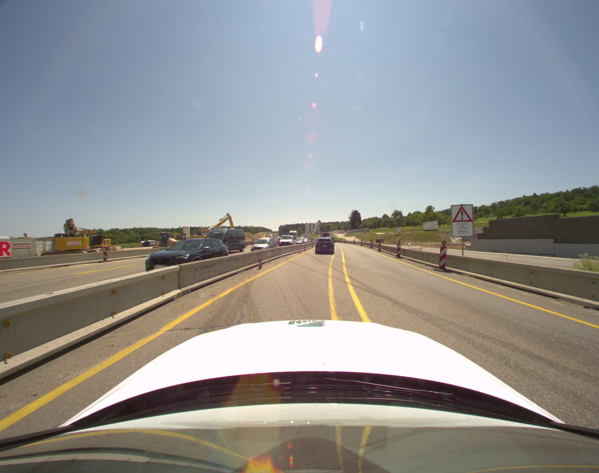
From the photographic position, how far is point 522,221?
3106cm

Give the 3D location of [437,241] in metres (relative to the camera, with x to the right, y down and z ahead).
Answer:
(41.59, 1.89, 69.85)

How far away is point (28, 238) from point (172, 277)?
40.4 meters

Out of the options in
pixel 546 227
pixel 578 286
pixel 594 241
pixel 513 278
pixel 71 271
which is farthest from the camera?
pixel 546 227

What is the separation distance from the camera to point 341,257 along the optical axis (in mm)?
17330

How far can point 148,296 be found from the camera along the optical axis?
478 cm

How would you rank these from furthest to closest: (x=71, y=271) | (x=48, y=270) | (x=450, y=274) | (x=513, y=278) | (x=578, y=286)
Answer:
1. (x=48, y=270)
2. (x=71, y=271)
3. (x=450, y=274)
4. (x=513, y=278)
5. (x=578, y=286)

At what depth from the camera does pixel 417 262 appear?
47.2 feet

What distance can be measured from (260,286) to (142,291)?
3.19 meters

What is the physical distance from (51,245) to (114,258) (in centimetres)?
2117

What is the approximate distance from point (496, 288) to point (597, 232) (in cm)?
3108

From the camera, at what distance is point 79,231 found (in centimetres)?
3553

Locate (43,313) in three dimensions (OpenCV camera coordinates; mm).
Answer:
(-3280, 978, 2826)

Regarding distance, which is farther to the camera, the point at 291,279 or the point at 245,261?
the point at 245,261

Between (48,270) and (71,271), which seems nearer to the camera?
(71,271)

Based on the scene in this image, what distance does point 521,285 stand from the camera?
6764mm

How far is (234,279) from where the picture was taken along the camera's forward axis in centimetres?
808

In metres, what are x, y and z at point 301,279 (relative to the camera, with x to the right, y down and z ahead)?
(-0.09, 1.58, 8.12)

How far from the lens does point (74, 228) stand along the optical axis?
3020 cm

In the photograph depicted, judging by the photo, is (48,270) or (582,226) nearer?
(48,270)

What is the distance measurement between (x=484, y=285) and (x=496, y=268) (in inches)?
48.1

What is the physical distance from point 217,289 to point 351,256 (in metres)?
13.2

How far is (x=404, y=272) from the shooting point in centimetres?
979
